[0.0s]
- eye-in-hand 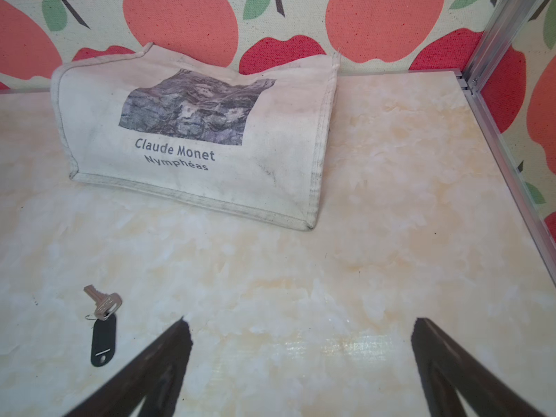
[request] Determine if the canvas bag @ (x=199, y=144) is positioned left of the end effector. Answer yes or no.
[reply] Yes
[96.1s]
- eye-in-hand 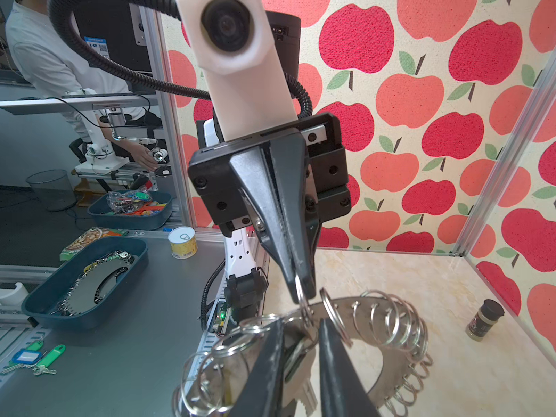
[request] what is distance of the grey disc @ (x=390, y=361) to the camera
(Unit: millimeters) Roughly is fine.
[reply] 125 mm
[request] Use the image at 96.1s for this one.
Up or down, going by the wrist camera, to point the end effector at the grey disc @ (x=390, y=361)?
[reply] Down
